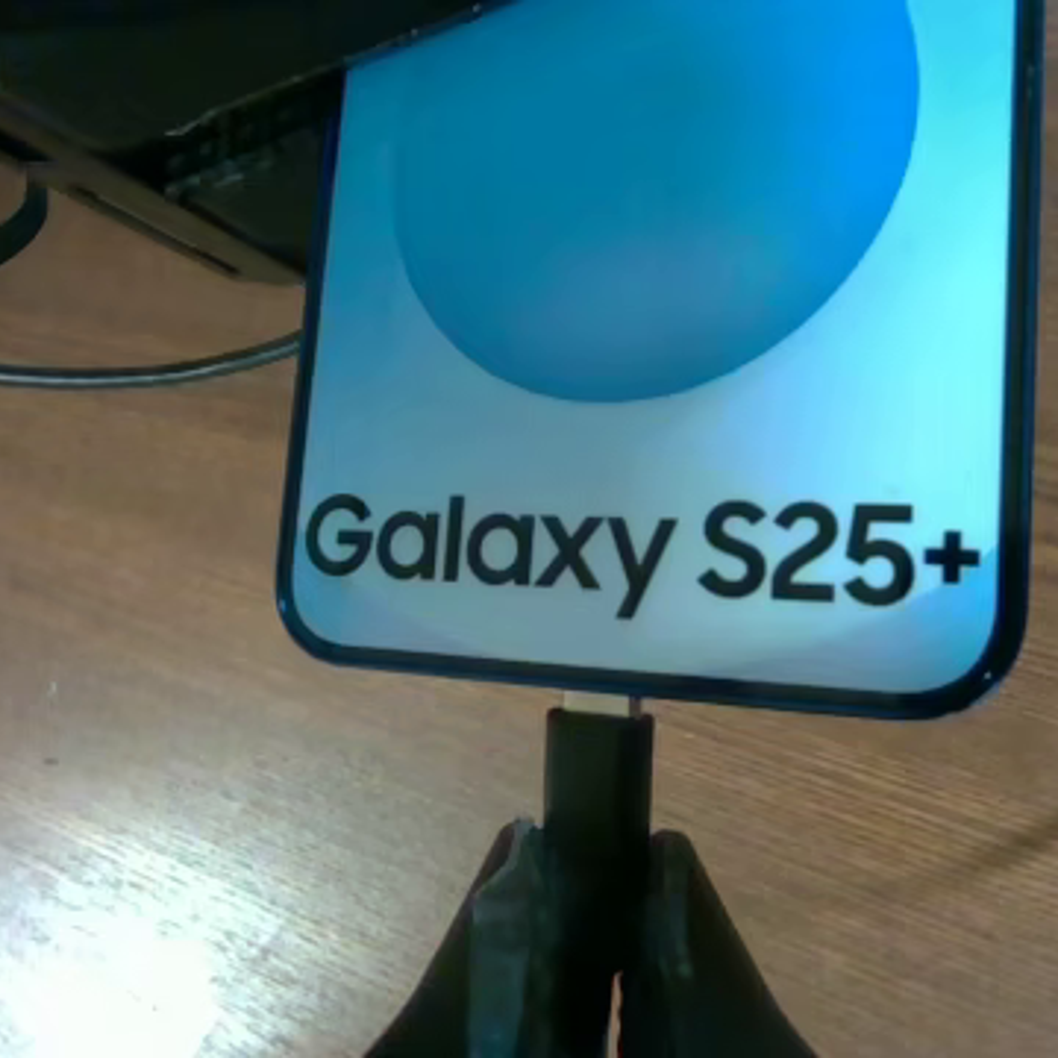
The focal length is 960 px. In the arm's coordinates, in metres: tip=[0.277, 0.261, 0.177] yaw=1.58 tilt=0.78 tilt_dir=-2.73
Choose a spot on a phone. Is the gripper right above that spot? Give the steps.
Phone: pixel (665, 442)
Going straight down, the gripper lands at: (859, 828)
Offset right in the image ≈ 0.009 m, ignoring height (the point only appears left of the landing spot because of the viewpoint)
Offset up in the image ≈ 0.040 m
Image right, in the arm's axes = (cos(yaw), sin(yaw)) = (cos(1.58), sin(1.58)) = (-0.009, 1.000)
Image up, in the arm's axes = (-sin(yaw), cos(yaw)) = (-1.000, -0.009)
Move = offset right × image right + offset up × image up = 0.009 × (-0.009, 1.000) + 0.040 × (-1.000, -0.009) = (-0.040, 0.009) m
New position = tip + move = (0.277, 0.261) + (-0.040, 0.009) = (0.237, 0.270) m
Length of the move = √((-0.040)² + 0.009²) = 0.041 m
Lined up (within 0.02 m)? 0.041 ≥ 0.02, so no
